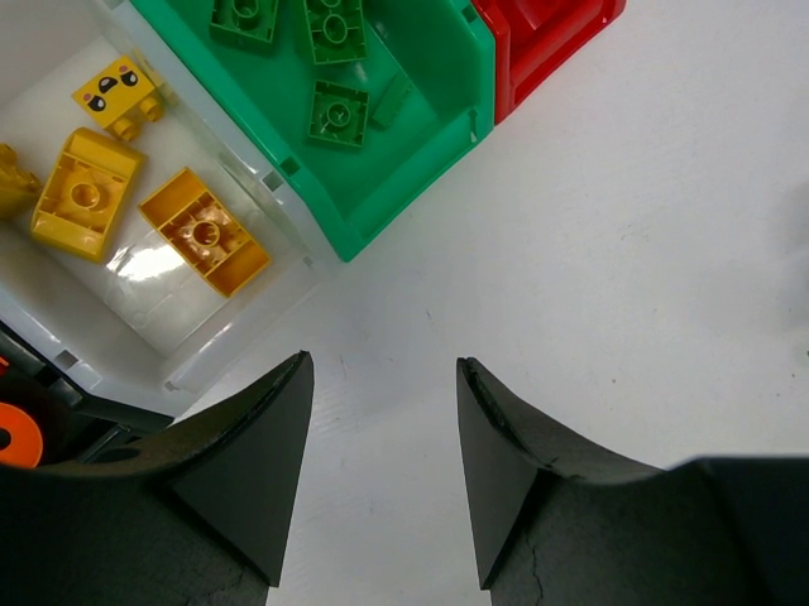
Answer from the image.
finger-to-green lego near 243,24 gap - 0.207 meters
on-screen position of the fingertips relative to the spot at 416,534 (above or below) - above
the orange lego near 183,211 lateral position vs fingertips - left 0.100 meters
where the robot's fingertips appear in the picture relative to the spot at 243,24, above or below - below
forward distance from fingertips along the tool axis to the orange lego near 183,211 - 0.102 meters
